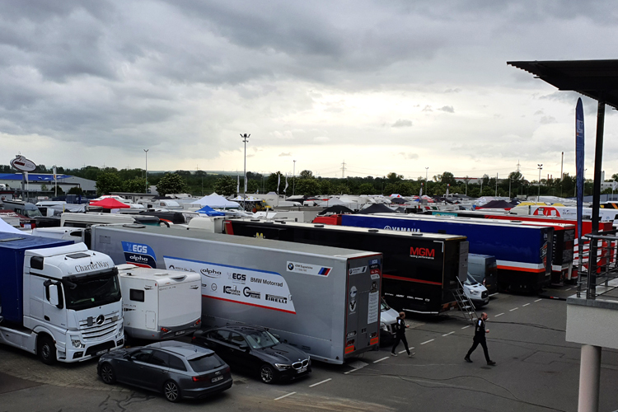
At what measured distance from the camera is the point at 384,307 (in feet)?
57.3

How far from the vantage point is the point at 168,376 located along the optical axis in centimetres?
1137

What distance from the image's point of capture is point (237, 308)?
15500 mm

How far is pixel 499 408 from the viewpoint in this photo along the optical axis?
1134 centimetres

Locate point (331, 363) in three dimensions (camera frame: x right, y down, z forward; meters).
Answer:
(0.62, 4.31, 14.08)

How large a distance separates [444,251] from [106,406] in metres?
12.1

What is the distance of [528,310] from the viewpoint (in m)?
21.9

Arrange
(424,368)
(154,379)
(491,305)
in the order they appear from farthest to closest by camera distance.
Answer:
(491,305), (424,368), (154,379)

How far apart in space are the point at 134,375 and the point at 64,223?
1737cm

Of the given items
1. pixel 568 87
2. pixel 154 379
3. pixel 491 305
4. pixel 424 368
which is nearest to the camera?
pixel 568 87

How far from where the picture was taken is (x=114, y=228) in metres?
19.2

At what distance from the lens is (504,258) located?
83.6 ft

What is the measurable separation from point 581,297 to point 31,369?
42.3 ft

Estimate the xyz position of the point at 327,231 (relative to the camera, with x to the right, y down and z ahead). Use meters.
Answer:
(0.77, 1.04, 21.34)

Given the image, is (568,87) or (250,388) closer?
(568,87)

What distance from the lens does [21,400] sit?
11.3m

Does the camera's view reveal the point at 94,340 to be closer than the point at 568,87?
No

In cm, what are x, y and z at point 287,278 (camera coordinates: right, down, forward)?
(-61, 204, 1439)

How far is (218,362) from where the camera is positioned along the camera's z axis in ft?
38.8

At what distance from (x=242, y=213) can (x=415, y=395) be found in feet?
102

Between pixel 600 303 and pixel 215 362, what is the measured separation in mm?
7944

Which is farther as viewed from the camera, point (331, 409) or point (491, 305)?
point (491, 305)

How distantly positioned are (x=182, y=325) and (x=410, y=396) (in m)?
6.73
